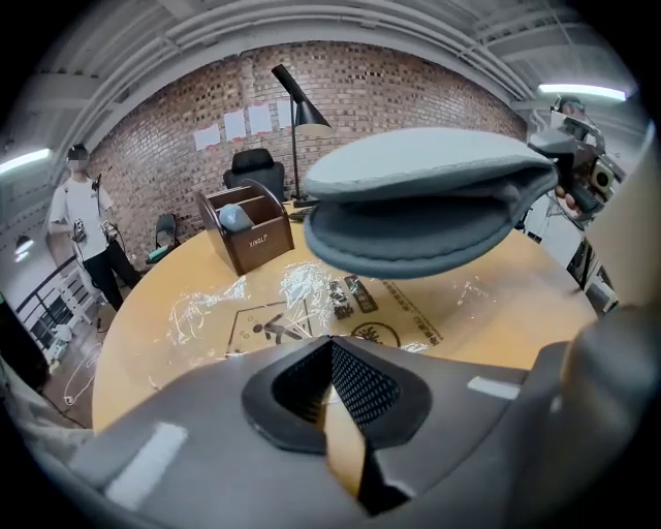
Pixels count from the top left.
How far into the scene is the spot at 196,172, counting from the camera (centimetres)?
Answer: Around 124.5 centimetres
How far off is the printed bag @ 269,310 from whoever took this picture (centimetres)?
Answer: Around 14.6 centimetres
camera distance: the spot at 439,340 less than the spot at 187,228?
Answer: Yes
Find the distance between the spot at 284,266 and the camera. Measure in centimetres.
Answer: Around 21.5 centimetres
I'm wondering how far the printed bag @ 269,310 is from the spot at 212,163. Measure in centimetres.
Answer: Around 194.0 centimetres
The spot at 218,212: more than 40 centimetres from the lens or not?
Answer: No
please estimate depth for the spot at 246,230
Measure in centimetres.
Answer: Around 19.1 centimetres
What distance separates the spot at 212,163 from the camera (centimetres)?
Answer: Around 124.4 centimetres
